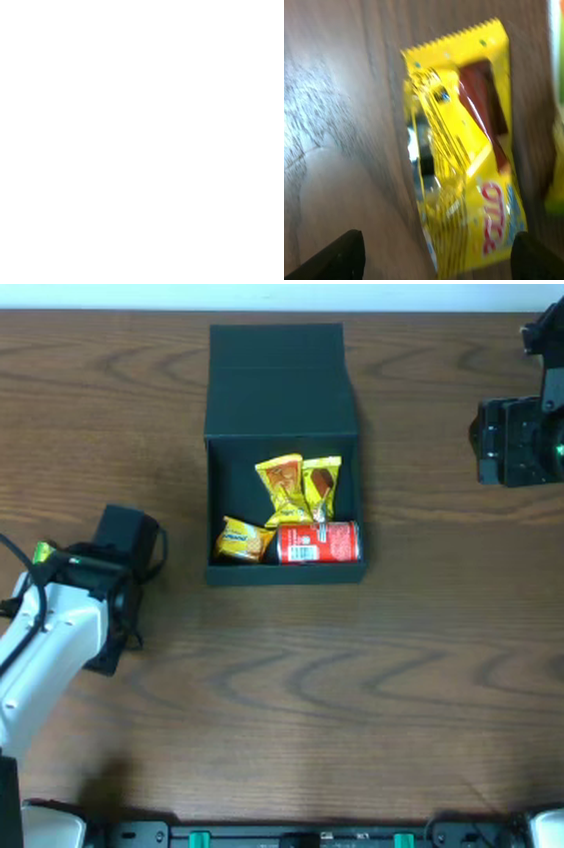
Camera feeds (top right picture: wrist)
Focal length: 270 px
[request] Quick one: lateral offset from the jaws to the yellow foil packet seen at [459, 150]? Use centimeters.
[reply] 1.1 to the right
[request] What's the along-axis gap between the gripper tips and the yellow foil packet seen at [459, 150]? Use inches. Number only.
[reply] 1.3
